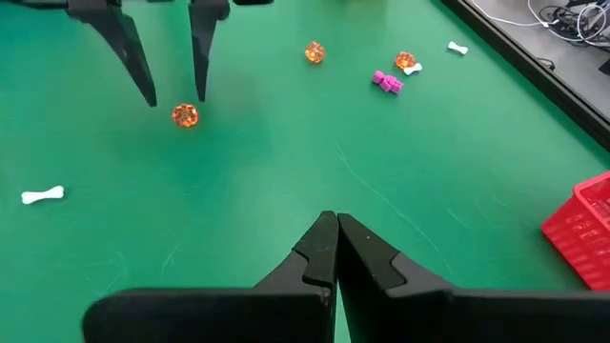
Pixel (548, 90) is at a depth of 38.9 centimeters.
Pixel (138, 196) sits 24.3 centimeters from the camera.
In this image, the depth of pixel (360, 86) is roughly 35.4 centimeters.
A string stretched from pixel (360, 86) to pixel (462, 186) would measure 15.4 centimeters.
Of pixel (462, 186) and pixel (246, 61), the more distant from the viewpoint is pixel (246, 61).
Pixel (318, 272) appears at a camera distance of 6.4 centimeters.
